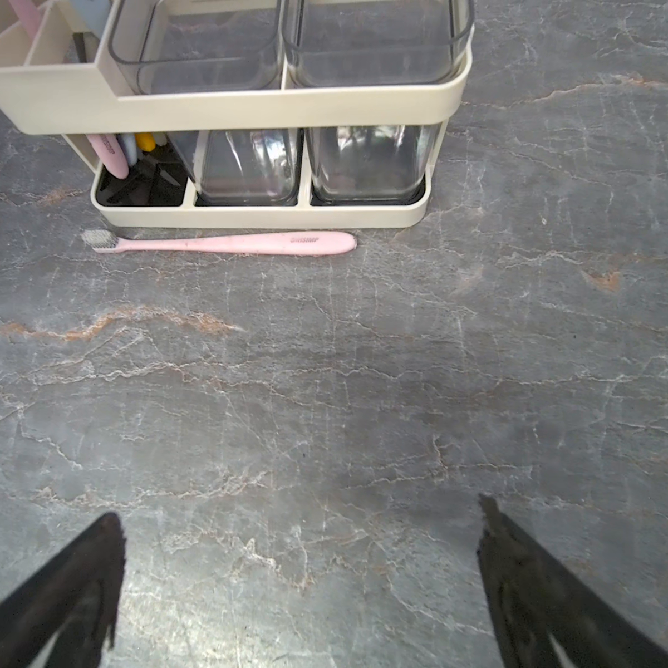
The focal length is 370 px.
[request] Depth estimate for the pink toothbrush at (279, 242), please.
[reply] 24.4 cm
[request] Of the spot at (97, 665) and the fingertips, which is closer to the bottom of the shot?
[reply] The spot at (97, 665)
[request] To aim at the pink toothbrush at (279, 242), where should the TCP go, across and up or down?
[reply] Left 1.4 cm, up 2.4 cm
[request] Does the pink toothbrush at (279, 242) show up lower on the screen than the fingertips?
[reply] No
